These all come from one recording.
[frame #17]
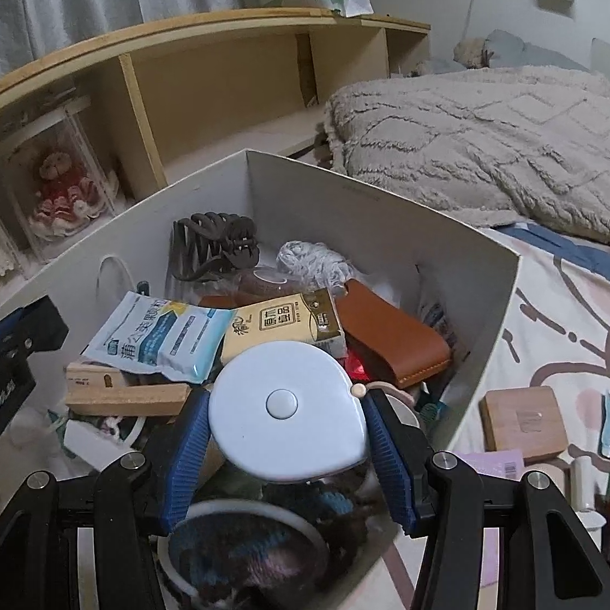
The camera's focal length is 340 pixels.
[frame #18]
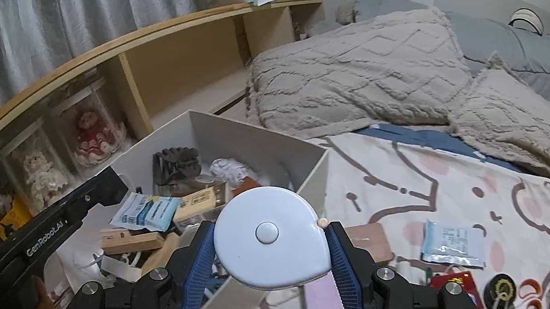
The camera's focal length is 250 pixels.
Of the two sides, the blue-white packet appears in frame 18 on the right.
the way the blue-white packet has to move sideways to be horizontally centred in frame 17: right.
